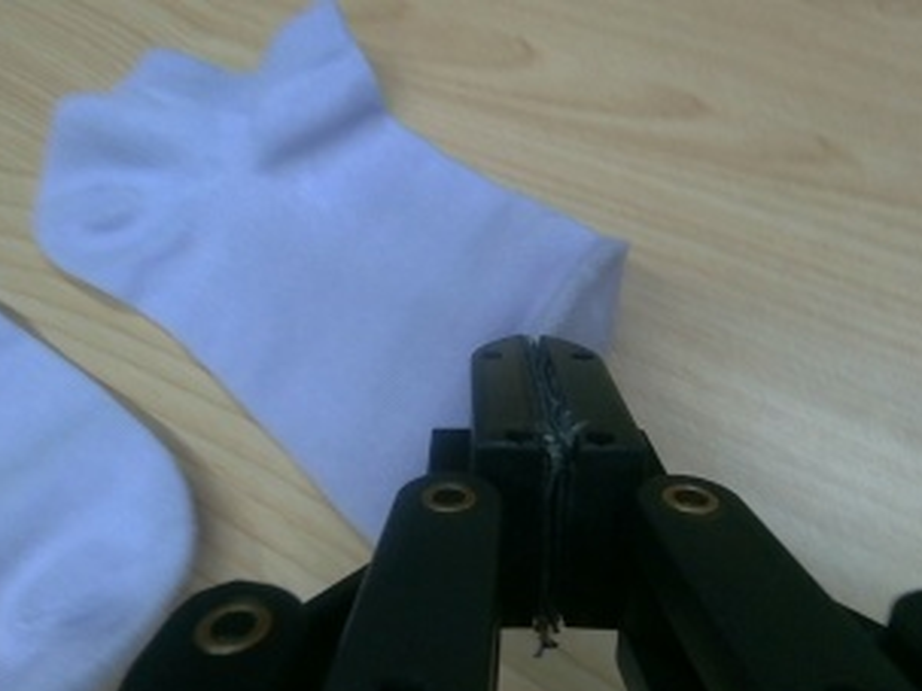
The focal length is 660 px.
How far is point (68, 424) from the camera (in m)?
0.152
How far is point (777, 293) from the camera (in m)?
0.157
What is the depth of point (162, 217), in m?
0.176
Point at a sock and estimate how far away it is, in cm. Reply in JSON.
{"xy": [247, 205], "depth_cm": 17.5}
